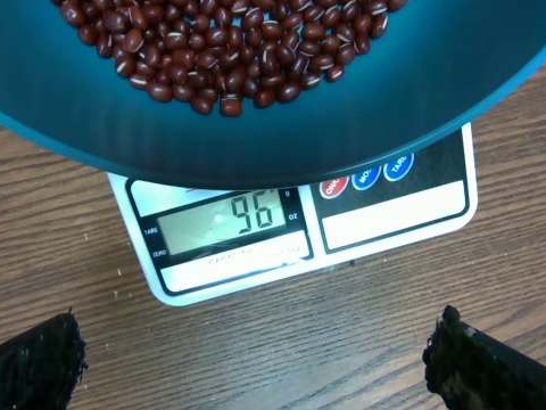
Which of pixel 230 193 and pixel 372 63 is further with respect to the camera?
pixel 230 193

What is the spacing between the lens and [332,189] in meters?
0.16

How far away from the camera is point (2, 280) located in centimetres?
17.0

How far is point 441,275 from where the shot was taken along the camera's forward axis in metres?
0.19

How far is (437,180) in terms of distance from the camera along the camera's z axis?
16.3 cm

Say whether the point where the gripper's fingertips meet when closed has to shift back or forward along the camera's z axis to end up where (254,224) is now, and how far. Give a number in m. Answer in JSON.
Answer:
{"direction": "forward", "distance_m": 0.064}

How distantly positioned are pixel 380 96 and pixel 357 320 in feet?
0.40

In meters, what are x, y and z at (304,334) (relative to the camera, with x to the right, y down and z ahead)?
(0.016, 0.065, 0.185)

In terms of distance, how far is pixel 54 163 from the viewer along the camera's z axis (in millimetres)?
165

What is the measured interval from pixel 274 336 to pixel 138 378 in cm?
7.1

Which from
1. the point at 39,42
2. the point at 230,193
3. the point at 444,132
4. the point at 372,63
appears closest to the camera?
the point at 444,132

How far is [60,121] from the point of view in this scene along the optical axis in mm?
78

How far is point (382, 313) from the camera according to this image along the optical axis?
187 mm

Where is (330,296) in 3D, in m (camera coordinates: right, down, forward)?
(0.028, 0.045, 0.184)

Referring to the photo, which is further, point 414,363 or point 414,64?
point 414,363

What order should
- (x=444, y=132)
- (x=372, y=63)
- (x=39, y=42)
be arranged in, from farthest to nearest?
(x=372, y=63)
(x=39, y=42)
(x=444, y=132)

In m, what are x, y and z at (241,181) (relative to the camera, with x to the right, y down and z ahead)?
(-0.006, -0.005, 0.075)

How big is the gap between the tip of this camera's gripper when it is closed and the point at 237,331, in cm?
9.3

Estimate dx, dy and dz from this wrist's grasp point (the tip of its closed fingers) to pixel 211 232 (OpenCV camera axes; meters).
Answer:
(-0.023, -0.022, 0.063)

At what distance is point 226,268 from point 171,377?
69 millimetres

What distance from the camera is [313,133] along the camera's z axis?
0.10 metres

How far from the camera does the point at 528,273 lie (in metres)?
0.19

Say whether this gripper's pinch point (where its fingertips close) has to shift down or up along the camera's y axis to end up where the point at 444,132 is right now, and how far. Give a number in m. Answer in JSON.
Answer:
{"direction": "up", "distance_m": 0.049}

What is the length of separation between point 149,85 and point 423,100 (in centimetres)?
8.3

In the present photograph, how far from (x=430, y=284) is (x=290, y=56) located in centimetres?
13.1

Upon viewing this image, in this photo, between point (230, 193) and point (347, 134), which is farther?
point (230, 193)
